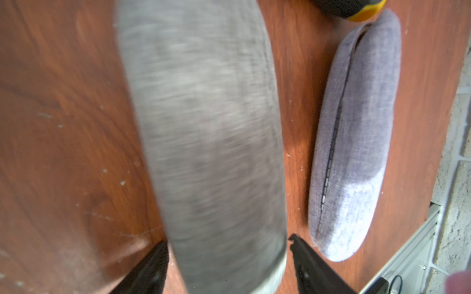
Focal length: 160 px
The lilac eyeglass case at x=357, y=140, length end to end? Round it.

16 cm

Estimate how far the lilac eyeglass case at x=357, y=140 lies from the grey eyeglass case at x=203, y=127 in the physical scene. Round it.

9 cm

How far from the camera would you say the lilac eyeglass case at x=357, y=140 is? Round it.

10 cm

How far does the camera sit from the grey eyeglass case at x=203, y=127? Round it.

6 cm

